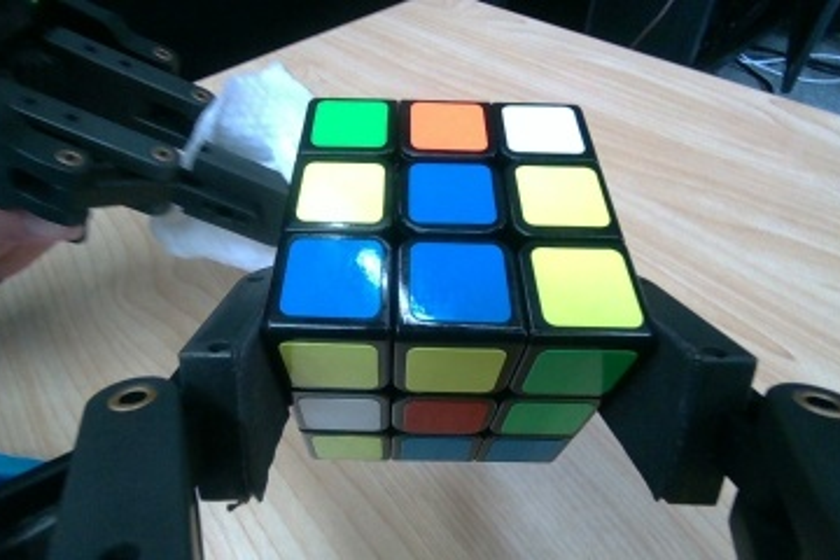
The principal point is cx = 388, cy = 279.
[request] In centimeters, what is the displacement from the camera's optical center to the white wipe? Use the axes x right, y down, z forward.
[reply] (-4.0, -4.6, 14.8)
